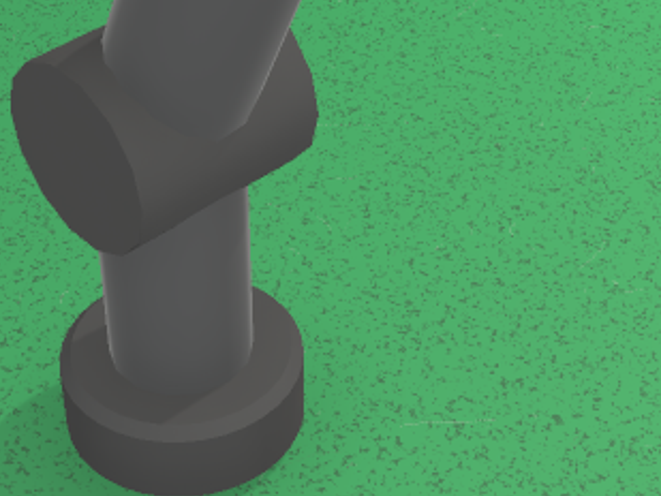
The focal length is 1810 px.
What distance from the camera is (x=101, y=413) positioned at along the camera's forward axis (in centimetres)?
59.5

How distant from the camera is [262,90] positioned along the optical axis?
21.10 inches

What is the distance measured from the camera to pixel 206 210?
1.811ft

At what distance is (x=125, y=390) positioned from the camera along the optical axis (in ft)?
1.972

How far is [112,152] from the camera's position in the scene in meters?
0.515
